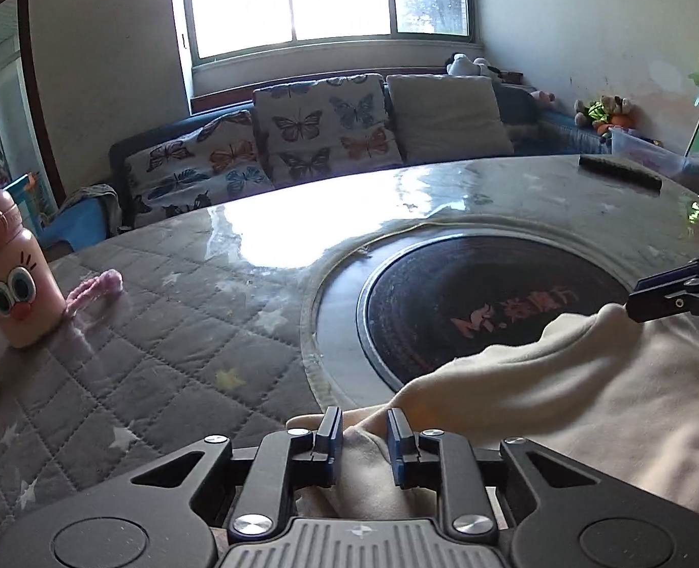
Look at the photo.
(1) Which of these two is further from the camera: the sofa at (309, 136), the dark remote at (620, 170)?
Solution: the sofa
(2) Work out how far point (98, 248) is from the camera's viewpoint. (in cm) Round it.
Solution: approx. 44 centimetres
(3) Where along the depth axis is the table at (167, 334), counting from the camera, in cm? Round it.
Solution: approx. 26 centimetres
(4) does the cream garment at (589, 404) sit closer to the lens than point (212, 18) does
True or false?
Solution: true
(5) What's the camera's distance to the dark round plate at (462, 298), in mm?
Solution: approx. 271 millimetres
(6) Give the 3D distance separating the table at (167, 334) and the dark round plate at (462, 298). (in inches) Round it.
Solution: approx. 9 inches
